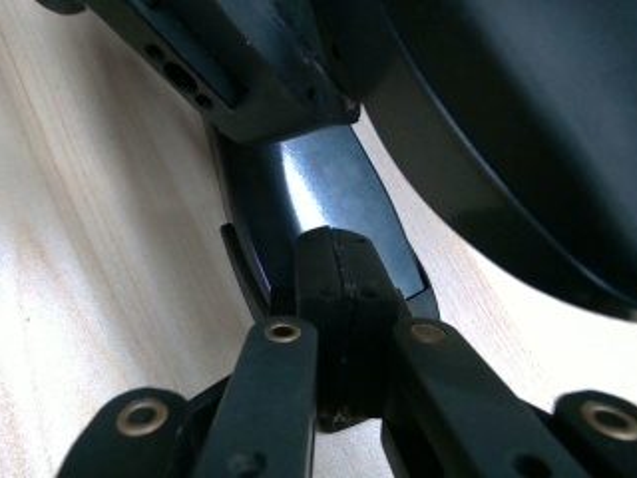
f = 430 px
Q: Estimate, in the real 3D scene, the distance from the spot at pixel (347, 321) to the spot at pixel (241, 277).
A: My estimate is 52 mm.
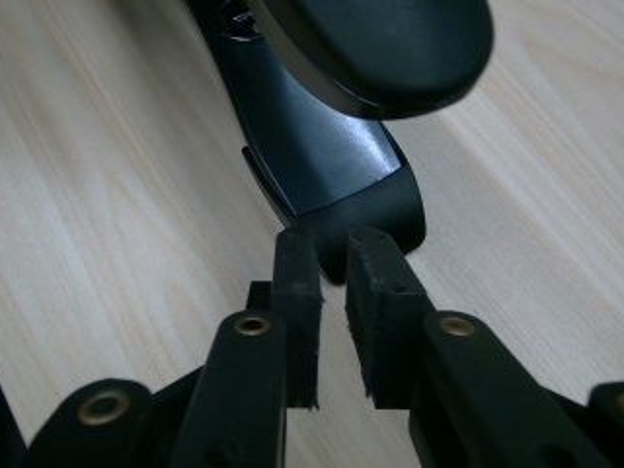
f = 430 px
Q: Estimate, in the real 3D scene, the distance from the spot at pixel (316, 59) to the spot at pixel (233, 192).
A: My estimate is 94 mm.
